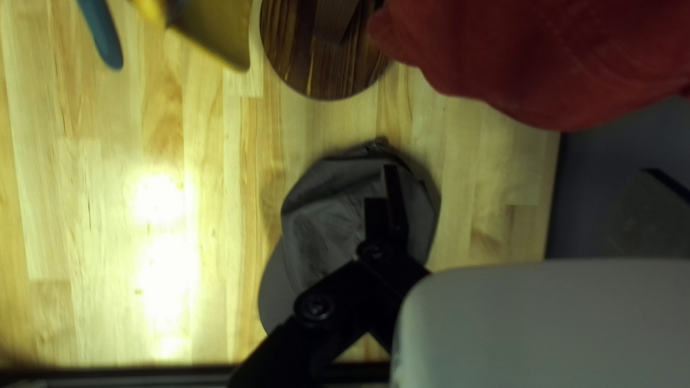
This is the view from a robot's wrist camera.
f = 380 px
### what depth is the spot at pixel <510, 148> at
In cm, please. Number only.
49.8

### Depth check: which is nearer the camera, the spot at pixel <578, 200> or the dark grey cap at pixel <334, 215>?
dark grey cap at pixel <334, 215>

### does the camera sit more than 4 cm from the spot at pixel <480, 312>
yep

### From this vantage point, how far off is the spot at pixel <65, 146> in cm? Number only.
44.0

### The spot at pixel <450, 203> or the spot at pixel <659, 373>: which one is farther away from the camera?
spot at pixel <450, 203>

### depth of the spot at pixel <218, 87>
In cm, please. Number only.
44.6

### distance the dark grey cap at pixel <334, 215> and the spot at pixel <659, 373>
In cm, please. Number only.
35.9

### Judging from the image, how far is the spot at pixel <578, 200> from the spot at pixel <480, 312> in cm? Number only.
50.1

